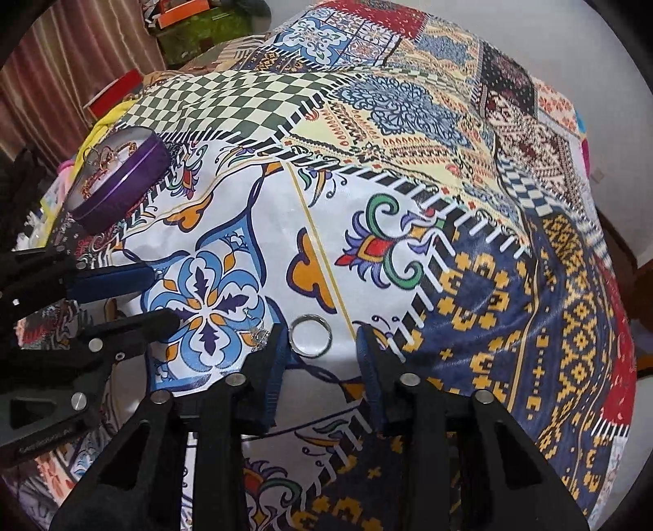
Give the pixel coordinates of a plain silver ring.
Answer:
(312,335)

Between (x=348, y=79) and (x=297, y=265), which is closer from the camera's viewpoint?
(x=297, y=265)

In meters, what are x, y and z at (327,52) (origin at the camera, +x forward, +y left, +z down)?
(0.326, -0.017, -0.387)

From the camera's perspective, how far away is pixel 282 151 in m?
0.14

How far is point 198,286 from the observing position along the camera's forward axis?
0.13 m

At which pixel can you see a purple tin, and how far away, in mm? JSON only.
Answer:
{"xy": [121, 183], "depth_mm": 136}

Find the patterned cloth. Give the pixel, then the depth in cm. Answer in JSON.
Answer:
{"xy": [469, 228], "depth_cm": 11.4}

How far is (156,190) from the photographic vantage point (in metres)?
0.16

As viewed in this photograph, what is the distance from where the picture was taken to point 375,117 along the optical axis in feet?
0.53

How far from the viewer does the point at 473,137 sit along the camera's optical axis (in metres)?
0.20

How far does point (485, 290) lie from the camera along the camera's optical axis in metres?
0.10

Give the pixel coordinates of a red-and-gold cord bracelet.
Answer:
(103, 166)

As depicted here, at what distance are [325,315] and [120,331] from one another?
0.10 metres

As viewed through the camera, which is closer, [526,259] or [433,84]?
[526,259]

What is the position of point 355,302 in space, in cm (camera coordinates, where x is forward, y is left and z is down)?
(11.9, -1.8, 1.6)

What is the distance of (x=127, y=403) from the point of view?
3.86 inches

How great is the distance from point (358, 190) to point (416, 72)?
0.35 metres

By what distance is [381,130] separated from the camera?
152 millimetres

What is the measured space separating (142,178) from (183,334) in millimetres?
127

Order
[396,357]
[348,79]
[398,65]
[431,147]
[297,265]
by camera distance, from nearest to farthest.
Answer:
[396,357], [297,265], [431,147], [348,79], [398,65]

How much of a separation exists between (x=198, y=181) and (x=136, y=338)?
10.7 cm
